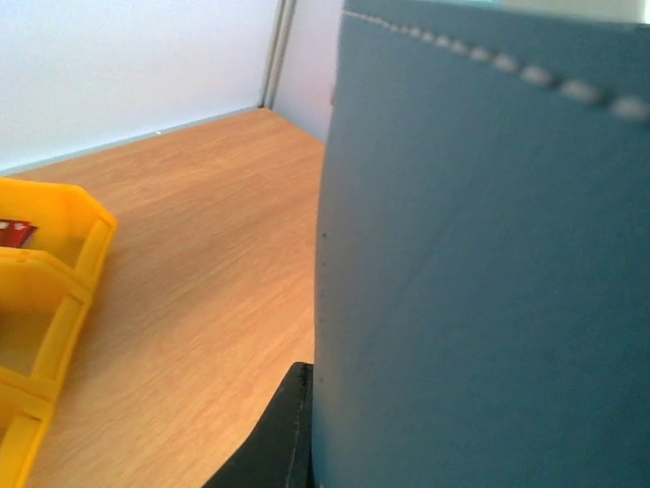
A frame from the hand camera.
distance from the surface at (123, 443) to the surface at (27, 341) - 5.8 inches
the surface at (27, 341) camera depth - 15.6 inches
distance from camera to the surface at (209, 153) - 28.9 inches
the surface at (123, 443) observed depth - 14.1 inches
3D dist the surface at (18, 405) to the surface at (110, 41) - 20.6 inches
